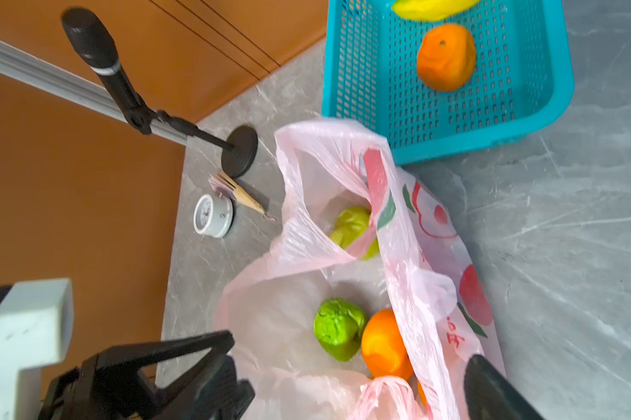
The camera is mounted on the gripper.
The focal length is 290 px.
Q: Considering the gripper fingers open to 2.1 inches, is the round orange toy tangerine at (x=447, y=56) narrow enough to fit between them?
A: nope
Q: In this photo, which way must the banana travel vertically to reach the teal basket at (x=516, y=95): up or down?
A: down
Q: What should the robot do to move the teal basket at (x=516, y=95) to where the round orange toy tangerine at (x=447, y=56) is? Give the distances along the camera's left/right, up/down and forward/back. No need to be exact.
A: left: 3 inches, up: 2 inches, forward: 0 inches
Q: right or left: to end up in the horizontal centre of the frame, which way does the banana move?
A: left
